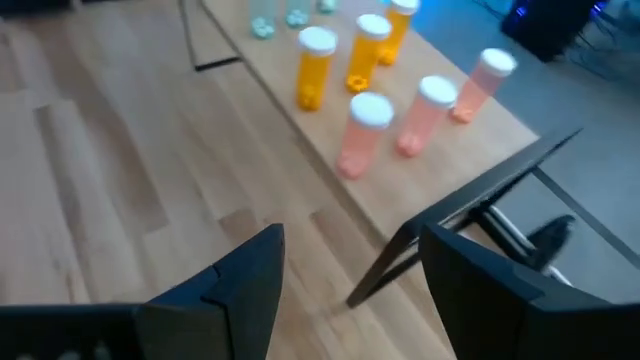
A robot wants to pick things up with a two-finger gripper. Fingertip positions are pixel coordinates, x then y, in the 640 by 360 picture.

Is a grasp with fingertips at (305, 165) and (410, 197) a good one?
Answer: No

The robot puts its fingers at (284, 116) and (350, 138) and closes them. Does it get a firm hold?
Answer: No

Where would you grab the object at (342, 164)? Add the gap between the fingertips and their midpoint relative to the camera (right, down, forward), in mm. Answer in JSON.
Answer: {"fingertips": [[326, 128], [392, 153]], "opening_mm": 47, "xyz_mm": [22, -26, 218]}

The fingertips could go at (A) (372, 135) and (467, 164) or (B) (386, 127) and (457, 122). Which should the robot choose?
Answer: B

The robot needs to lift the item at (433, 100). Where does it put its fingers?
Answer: [[391, 105], [450, 136]]

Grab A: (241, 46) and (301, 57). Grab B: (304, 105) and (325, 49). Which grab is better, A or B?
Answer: B

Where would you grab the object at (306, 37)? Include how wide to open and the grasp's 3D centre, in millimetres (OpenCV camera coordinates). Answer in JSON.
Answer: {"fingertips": [[282, 68], [343, 79]], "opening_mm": 47, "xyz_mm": [-11, -82, 249]}

